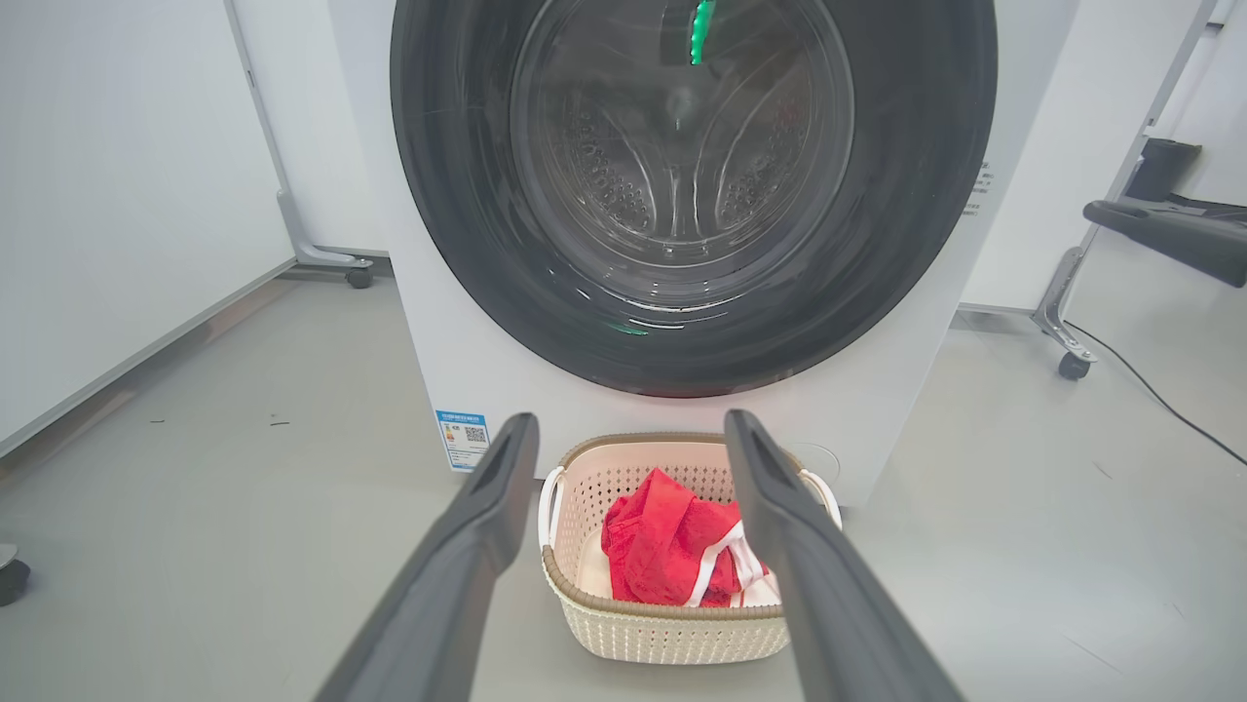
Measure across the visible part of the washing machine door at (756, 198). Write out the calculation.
Actual span: about 46.9 cm
Opposite edges: (415, 198), (966, 198)
Span in the image = 966 - 415 = 551 px
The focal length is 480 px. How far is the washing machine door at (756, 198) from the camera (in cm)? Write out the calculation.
Distance from the camera = focal length * actual span / span in the image = 480 * 46.9 / 551 = 40.9 cm
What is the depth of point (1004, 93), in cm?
37.2
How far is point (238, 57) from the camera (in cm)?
87.9
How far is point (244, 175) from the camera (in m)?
0.944
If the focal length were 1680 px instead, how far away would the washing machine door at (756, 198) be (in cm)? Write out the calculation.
Distance from the camera = focal length * actual span / span in the image = 1680 * 46.9 / 551 = 143.0 cm
